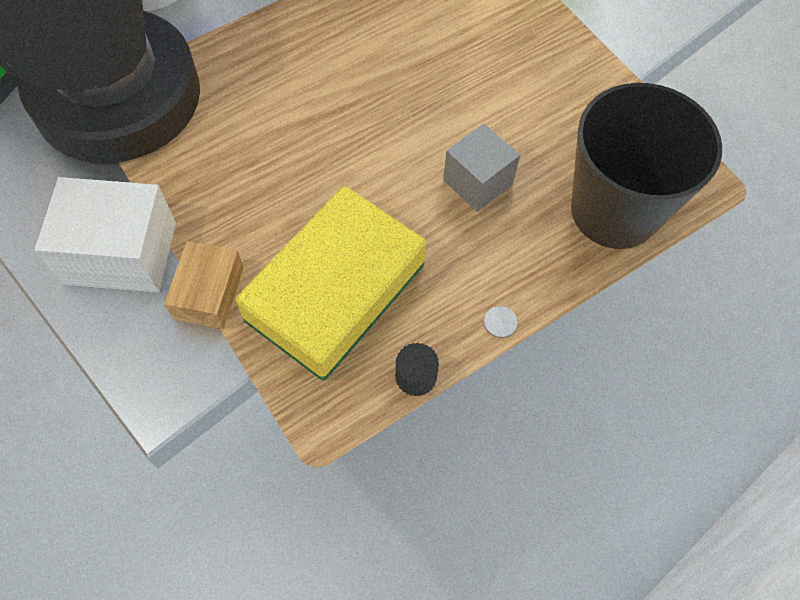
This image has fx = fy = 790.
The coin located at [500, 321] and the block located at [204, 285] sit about 0.194 m from each other.
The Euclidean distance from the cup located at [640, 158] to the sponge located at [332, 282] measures 0.236 m.
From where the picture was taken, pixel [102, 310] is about 0.523 m away.
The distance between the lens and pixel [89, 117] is 0.548 m.
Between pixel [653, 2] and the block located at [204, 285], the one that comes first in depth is the block located at [204, 285].
